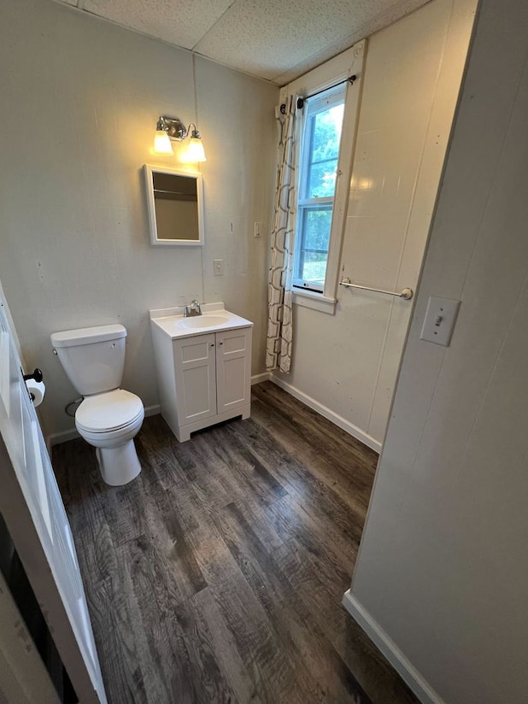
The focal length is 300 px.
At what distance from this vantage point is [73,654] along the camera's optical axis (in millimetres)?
648

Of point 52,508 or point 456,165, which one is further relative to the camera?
point 52,508

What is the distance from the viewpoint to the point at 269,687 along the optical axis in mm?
1001

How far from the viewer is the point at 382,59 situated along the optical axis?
1602mm

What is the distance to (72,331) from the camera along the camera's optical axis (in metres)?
1.85

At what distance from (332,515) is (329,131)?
2465 mm

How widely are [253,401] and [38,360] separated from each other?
1.60 metres

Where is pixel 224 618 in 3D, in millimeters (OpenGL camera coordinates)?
(-156, -1044, -1167)

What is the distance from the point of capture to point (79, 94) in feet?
5.21

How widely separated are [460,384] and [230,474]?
1476 millimetres

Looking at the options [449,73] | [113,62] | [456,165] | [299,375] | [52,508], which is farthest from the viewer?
[299,375]

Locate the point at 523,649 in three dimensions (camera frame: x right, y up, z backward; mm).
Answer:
(619, -711, -722)

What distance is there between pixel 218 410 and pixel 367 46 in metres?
2.42

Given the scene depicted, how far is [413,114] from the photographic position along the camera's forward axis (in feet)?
4.97

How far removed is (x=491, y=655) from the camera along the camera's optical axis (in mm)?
789

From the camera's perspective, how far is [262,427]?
230 centimetres

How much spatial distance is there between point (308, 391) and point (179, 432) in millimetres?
1132

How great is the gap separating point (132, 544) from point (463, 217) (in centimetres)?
180

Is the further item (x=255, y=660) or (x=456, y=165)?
(x=255, y=660)

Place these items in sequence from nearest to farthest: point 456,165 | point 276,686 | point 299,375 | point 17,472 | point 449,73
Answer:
point 17,472
point 456,165
point 276,686
point 449,73
point 299,375

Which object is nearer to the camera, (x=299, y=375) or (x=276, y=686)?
(x=276, y=686)

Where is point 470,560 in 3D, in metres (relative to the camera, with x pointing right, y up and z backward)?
(0.55, -0.55, -0.80)

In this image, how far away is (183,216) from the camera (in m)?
2.08
